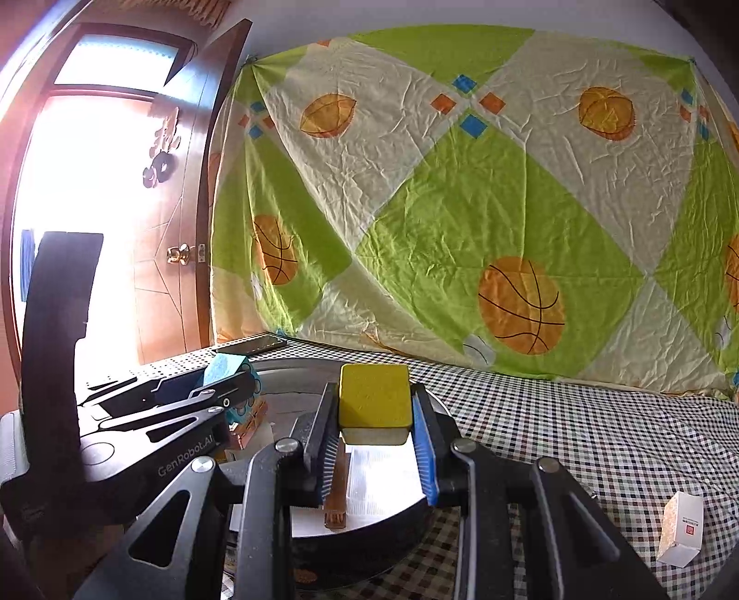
pixel (168, 295) distance from lens (millimetres): 787
camera-to-pixel (266, 262) distance (millimetres): 595
pixel (351, 230) ↔ pixel (457, 380) distance (millimetres): 331
depth order pixel (457, 380) vs pixel (221, 166) - farther: pixel (221, 166)
pixel (351, 230) z distance from camera (millimetres): 516
